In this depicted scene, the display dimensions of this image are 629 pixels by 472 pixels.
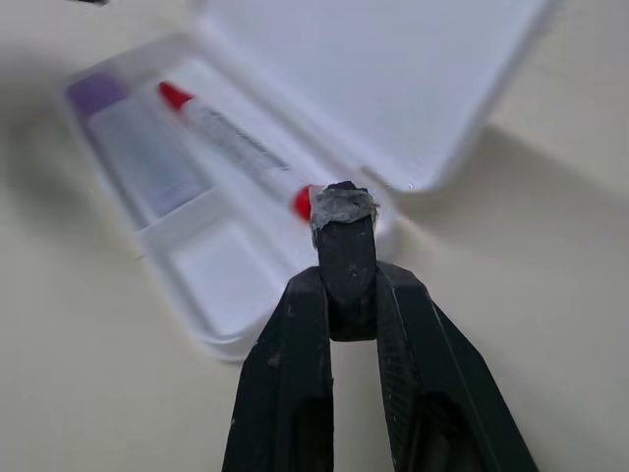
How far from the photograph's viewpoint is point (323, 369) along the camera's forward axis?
64 mm

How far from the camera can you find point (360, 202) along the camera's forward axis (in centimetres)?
9.8

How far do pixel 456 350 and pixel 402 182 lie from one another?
117 millimetres

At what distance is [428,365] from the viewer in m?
0.06

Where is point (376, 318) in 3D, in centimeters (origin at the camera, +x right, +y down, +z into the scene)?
(1.5, 1.8, 8.5)

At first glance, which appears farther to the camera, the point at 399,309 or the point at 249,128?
the point at 249,128

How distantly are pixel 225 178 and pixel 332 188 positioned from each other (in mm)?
107

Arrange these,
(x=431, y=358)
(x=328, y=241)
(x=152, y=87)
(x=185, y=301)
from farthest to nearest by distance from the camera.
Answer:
(x=152, y=87)
(x=185, y=301)
(x=328, y=241)
(x=431, y=358)

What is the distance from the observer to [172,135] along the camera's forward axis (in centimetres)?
21.6

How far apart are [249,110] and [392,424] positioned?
186 mm

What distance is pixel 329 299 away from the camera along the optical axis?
0.285 ft

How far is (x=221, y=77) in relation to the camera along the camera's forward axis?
0.23 meters

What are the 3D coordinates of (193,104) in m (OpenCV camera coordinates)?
(-0.067, -0.077, 0.226)

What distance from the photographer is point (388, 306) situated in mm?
77

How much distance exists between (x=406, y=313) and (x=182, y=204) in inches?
5.93

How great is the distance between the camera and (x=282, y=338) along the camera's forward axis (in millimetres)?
71

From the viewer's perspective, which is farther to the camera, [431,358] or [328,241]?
[328,241]

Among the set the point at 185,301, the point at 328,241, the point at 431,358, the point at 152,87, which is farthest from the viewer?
the point at 152,87

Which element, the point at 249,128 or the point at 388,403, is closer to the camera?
the point at 388,403

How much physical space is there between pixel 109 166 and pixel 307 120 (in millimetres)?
109

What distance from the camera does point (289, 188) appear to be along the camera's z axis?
0.19 metres

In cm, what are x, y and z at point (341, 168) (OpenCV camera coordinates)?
(1.6, -3.3, 18.7)
